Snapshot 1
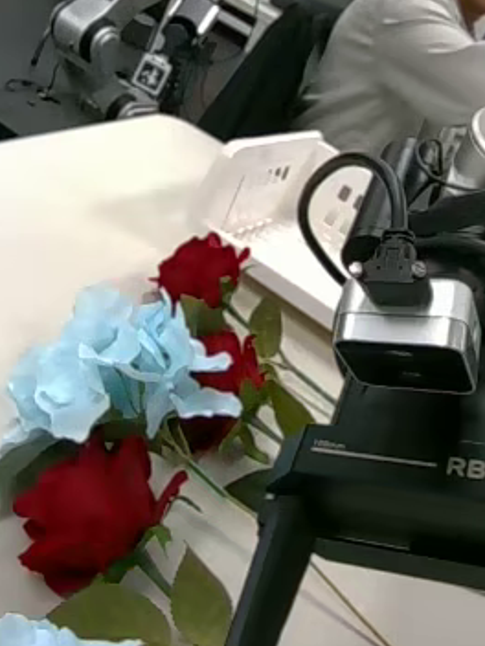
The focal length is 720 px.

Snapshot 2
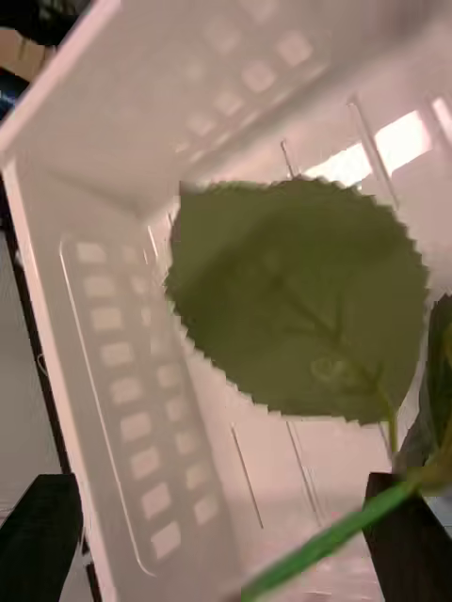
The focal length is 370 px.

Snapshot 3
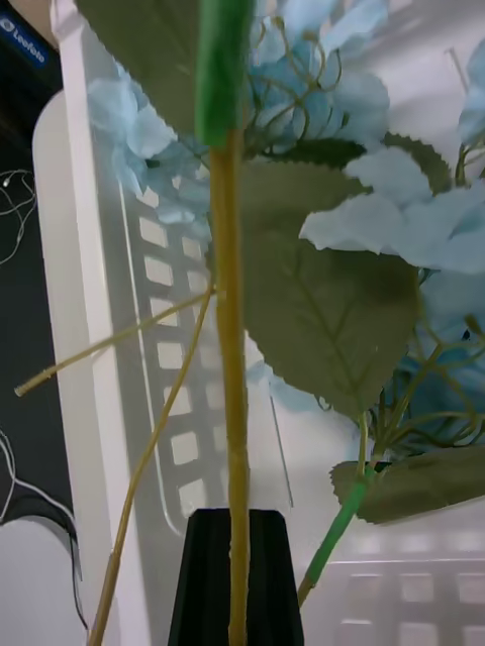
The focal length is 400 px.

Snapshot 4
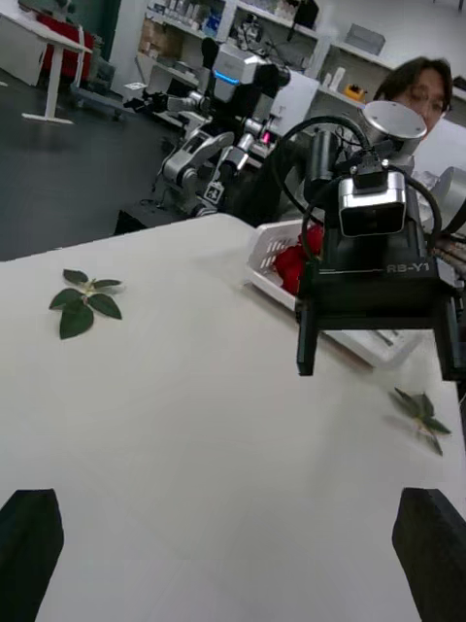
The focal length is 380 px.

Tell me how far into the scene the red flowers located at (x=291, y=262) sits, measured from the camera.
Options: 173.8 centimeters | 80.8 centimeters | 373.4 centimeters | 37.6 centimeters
80.8 centimeters
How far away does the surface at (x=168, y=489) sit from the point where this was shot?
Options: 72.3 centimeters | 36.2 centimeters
36.2 centimeters
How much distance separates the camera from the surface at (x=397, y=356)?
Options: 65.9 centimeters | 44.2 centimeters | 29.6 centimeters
65.9 centimeters
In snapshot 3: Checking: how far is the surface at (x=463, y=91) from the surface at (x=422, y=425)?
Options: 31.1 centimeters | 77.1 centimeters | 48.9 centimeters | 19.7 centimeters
19.7 centimeters
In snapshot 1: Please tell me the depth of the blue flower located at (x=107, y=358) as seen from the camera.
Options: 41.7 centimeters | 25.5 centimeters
41.7 centimeters
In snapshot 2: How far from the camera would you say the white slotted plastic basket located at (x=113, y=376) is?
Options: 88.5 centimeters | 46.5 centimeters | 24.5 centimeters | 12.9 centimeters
24.5 centimeters
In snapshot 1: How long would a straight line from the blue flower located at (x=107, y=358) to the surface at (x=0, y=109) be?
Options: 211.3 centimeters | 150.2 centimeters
211.3 centimeters
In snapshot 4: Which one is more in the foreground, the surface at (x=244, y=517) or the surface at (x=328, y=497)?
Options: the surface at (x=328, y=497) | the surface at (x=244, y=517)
the surface at (x=244, y=517)
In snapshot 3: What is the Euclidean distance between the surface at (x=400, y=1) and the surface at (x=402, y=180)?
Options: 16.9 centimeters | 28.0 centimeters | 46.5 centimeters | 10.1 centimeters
16.9 centimeters
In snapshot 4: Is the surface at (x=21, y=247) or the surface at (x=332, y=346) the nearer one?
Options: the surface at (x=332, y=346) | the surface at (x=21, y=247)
the surface at (x=332, y=346)
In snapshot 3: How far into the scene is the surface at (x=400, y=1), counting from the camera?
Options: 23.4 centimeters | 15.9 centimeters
23.4 centimeters
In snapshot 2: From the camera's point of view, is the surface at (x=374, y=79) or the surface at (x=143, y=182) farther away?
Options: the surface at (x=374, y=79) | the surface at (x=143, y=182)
the surface at (x=143, y=182)
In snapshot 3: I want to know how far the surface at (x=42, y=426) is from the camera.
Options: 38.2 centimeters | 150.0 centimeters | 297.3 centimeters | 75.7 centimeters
150.0 centimeters
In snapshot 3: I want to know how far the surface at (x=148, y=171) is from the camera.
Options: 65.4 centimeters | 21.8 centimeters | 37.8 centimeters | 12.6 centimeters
21.8 centimeters
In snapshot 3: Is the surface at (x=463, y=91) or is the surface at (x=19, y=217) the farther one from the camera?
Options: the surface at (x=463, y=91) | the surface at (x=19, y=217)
the surface at (x=19, y=217)
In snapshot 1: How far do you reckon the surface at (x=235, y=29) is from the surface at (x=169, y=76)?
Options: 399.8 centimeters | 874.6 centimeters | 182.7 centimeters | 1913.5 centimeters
399.8 centimeters
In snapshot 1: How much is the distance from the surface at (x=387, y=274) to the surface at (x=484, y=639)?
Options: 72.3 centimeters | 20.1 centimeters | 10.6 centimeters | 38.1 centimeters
38.1 centimeters
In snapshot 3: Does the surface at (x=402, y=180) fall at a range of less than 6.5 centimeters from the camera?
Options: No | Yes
No
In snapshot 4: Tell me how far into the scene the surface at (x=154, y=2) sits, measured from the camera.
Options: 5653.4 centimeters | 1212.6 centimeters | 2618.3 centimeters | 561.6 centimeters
561.6 centimeters
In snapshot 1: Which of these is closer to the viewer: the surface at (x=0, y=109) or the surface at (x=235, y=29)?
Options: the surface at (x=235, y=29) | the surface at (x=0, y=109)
the surface at (x=0, y=109)
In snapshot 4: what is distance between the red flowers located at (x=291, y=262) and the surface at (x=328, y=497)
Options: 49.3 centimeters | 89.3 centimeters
49.3 centimeters
